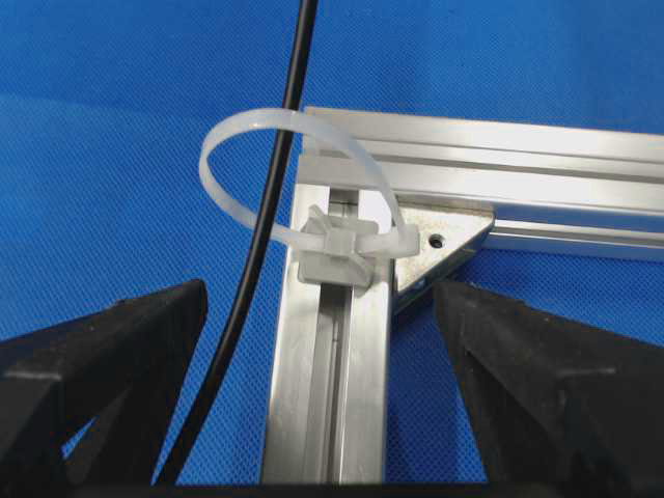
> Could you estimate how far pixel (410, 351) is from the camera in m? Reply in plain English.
About 0.196 metres from the camera.
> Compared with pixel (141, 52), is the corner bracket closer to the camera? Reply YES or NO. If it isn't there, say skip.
YES.
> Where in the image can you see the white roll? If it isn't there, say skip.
skip
